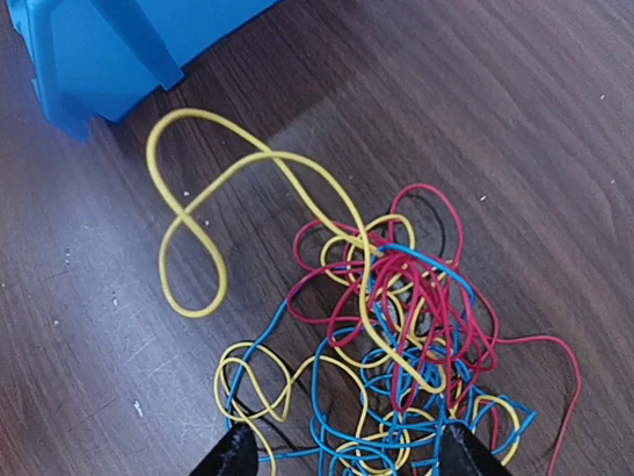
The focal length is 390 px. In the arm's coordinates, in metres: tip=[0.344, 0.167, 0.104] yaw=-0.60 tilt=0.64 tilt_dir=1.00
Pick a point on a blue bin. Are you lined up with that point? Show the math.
Blue bin: pixel (110, 29)
Going straight down, the gripper lands at: (351, 388)
Error right in the image: about -0.116 m
Error up in the image: about 0.170 m
Image right, in the arm's axes = (cos(yaw), sin(yaw)) = (cos(-0.60), sin(-0.60)) = (0.825, -0.565)
Image up, in the arm's axes = (-sin(yaw), cos(yaw)) = (0.565, 0.825)
Move = error right * image right + error up * image up = -0.116 * (0.825, -0.565) + 0.170 * (0.565, 0.825) = (0.000, 0.206) m
Target = tip + move = (0.344, 0.167) + (0.000, 0.206) = (0.344, 0.373) m
Distance to move = sqrt(0.000^2 + 0.206^2) = 0.206 m
Lined up (within 0.02 m)? 0.206 >= 0.02, so no
